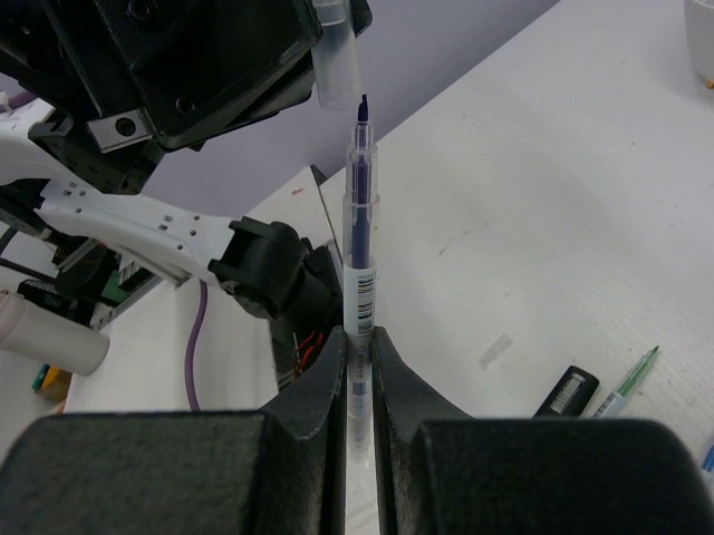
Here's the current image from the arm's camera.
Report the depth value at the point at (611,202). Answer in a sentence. Measured from the camera, the point at (611,202) is 40 cm away.
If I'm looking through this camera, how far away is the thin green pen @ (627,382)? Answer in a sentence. The range from the camera to the thin green pen @ (627,382) is 31 cm.
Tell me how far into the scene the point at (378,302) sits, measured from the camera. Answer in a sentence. The point at (378,302) has a depth from the camera of 49 cm.
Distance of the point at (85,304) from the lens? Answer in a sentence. The point at (85,304) lies at roughly 237 cm from the camera.
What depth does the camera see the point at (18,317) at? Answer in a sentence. From the lens, the point at (18,317) is about 70 cm away.
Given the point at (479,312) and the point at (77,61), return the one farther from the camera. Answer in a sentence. Between the point at (77,61) and the point at (479,312), the one that lies farther from the camera is the point at (479,312).
